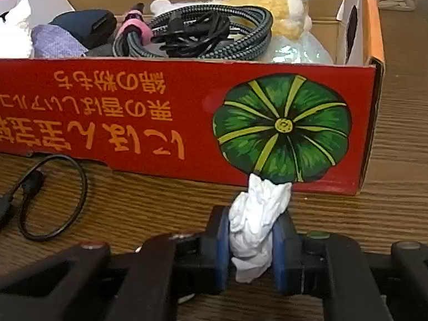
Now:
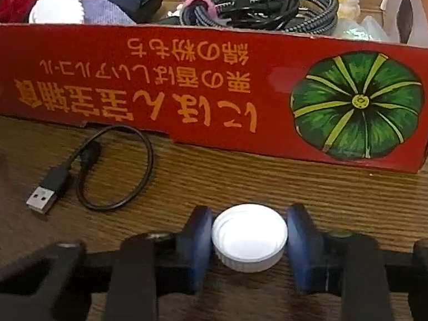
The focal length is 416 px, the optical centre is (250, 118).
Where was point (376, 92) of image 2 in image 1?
[298, 115]
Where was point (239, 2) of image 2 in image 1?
[172, 26]
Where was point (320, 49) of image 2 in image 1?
[234, 75]
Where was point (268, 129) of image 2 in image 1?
[196, 156]
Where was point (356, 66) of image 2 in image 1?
[274, 90]
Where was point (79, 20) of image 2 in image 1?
[26, 50]
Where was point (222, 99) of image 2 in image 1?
[148, 127]
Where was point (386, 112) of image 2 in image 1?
[312, 135]
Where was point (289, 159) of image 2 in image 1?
[222, 185]
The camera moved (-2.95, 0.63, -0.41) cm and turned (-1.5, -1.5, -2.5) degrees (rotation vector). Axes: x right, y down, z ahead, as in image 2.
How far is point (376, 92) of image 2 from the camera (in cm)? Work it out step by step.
In image 1: (298, 115)
Lens distortion: too large to triangulate
Depth by eye ~ 17.1 cm
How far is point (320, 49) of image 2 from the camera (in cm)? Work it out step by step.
In image 1: (234, 75)
Lens distortion: small
Corrected for the turn = (234, 75) rotated by (1.5, 1.5, 2.5) degrees = (247, 64)
Parallax in x = 247 - 320 = -73 px
Pixels from centre = 247 - 250 = -3 px
Depth = (focal length * move right - pixels from centre * move ahead) / parallax = (416 * (-2.95) - (-3) * (-0.41)) / (-73) = (-1227.2 - 1.23) / (-73) = -1228.43 / (-73) = 16.8 cm
